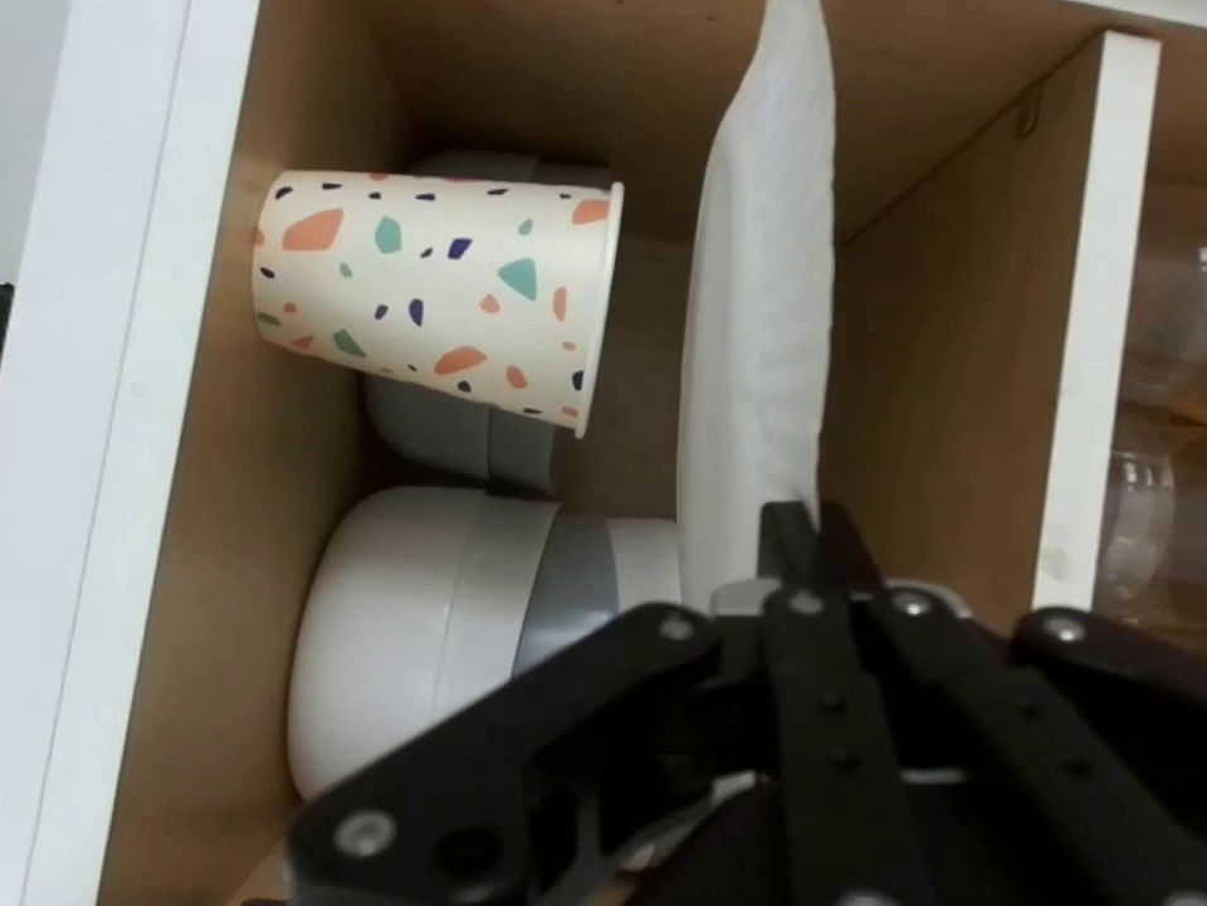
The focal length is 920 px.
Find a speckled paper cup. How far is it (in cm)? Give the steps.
Location: (431, 278)
Edge pixels: (255, 258), (606, 310)
Span in pixels = √((606 - 255)² + (310 - 258)²) = 355 px
Actual span ≈ 11.3 cm
Depth = focal length · actual span / span in pixels = 920 · 11.3 / 355 = 29.3 cm
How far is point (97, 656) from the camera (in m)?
0.26
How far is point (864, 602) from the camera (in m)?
0.13
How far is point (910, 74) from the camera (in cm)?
34.3
